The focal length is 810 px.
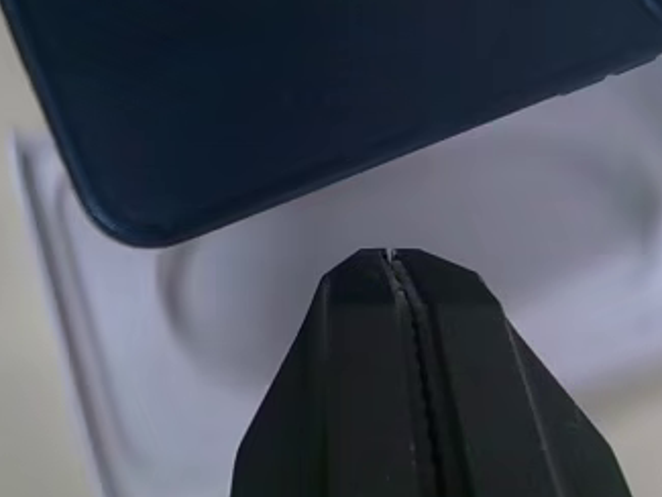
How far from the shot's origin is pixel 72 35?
0.127 meters

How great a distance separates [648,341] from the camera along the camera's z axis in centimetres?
19.5

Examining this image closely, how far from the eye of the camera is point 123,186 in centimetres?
12.9

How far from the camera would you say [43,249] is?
0.185 metres

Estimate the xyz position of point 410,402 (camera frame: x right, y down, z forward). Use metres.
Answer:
(0.007, 0.013, 0.068)

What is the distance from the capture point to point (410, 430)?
0.065m

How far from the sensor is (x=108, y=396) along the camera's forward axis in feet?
0.559

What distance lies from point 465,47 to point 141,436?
101 mm

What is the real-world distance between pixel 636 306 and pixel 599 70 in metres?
0.069

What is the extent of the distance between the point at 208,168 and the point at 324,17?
0.033m

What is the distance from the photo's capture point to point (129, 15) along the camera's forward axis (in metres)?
0.129

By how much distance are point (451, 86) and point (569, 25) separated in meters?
0.029

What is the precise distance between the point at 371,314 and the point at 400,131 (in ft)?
0.239

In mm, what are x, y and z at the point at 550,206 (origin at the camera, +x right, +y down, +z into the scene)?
(58, -11, 211)

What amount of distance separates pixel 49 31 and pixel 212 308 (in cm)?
7.6

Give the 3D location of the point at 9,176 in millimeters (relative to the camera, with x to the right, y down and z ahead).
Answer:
(-78, -18, 193)

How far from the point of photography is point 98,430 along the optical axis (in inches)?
6.56

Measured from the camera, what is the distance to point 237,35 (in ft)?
0.439
